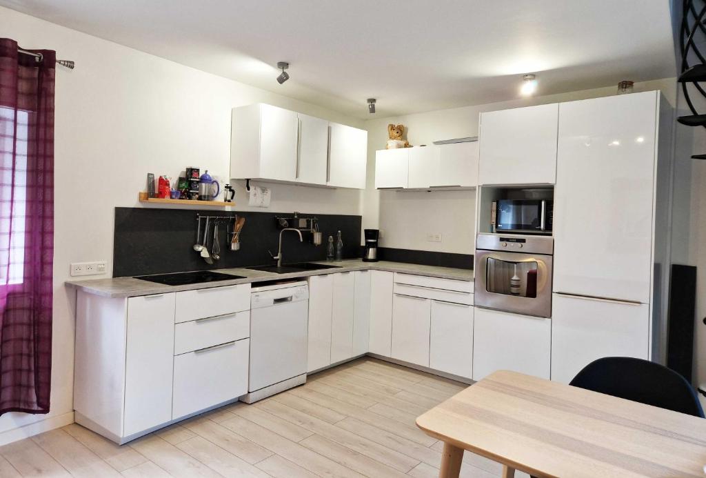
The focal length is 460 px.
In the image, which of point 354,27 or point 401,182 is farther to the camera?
point 401,182

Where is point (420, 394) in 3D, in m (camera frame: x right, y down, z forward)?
(0.54, 1.25, 3.68)

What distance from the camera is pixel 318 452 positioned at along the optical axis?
2.68m

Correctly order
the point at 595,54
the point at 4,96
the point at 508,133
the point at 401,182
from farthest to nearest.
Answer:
the point at 401,182 → the point at 508,133 → the point at 595,54 → the point at 4,96

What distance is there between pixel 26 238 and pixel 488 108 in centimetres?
379

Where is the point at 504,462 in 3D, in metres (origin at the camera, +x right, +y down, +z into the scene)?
(0.40, 0.59, 1.19)

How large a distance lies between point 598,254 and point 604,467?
233cm

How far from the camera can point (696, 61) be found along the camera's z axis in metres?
2.85

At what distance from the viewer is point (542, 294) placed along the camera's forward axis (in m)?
3.42

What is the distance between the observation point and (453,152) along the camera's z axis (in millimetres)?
4129

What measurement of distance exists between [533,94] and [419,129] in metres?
1.20

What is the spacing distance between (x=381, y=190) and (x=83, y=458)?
3.64 m

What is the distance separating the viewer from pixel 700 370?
3281mm

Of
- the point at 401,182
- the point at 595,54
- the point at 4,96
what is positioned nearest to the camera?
the point at 4,96

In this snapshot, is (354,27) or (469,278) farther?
(469,278)

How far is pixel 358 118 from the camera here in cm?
516

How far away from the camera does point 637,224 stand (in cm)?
304

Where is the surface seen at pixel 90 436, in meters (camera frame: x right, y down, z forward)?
(-1.61, 1.21, 2.79)

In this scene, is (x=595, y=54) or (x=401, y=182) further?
(x=401, y=182)

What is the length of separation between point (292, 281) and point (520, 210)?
1.93m

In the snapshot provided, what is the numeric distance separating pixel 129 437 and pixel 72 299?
96cm

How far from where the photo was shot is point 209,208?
3.69m

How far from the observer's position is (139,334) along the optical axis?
267 cm
